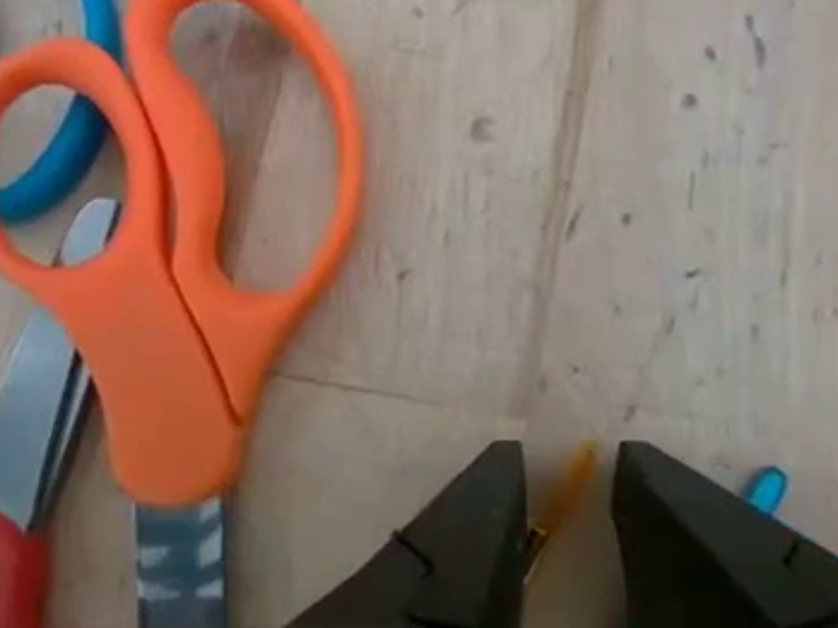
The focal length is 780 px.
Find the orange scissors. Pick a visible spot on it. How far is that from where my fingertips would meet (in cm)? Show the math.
Where the fingertips would meet: pixel (568, 471), depth ≈ 10.9 cm
Orange scissors: pixel (176, 333), depth ≈ 9.8 cm
Ahead = object depth − fingertip depth = 9.8 − 10.9 = -1.1 cm
Right of the fingertips ≈ -5.1 cm
Down from the fingertips ≈ -1.9 cm
Distance = √(ahead² + right² + down²) = √((-1.1)² + (-5.1)² + (-1.9)²) = 5.6 cm
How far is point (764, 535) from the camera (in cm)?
7.5
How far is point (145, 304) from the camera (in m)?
0.097
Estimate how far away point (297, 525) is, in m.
0.104
